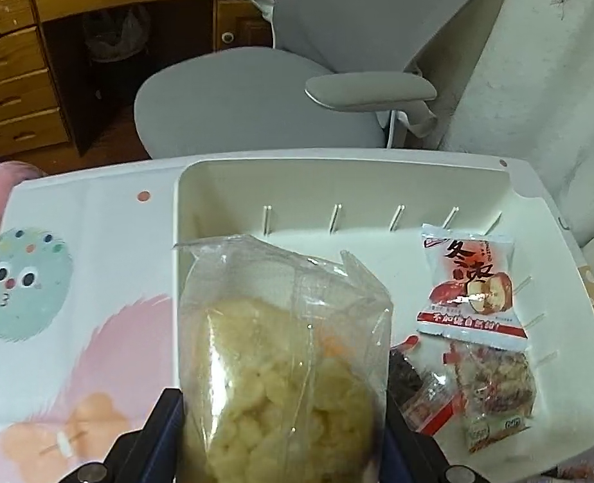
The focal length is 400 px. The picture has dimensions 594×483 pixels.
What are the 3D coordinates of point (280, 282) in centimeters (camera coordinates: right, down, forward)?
(-0.4, 1.1, 10.6)

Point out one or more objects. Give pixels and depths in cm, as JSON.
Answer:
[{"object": "white tray", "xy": [589, 314], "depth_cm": 25.4}, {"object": "grey office chair", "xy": [325, 56], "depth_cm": 80.9}, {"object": "wooden desk", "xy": [74, 32], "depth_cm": 106.3}]

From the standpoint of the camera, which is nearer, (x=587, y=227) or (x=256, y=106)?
(x=587, y=227)

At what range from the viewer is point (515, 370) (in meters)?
0.26

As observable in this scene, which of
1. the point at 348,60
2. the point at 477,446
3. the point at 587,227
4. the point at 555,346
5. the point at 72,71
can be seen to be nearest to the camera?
the point at 477,446

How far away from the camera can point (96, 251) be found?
1.038ft

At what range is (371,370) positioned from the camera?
0.323 ft

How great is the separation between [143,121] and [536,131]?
690 millimetres

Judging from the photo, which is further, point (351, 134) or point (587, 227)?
point (351, 134)

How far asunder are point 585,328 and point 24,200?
0.53 meters

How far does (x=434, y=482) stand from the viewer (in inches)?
2.78

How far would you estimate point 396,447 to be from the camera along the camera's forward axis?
0.09 metres

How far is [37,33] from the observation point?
817mm

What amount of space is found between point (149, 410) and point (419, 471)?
9.06 inches

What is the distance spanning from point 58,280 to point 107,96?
136.2 cm

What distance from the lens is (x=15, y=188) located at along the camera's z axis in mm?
347

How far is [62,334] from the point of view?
0.884ft

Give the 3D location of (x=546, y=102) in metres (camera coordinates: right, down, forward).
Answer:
(0.353, -0.209, 0.459)
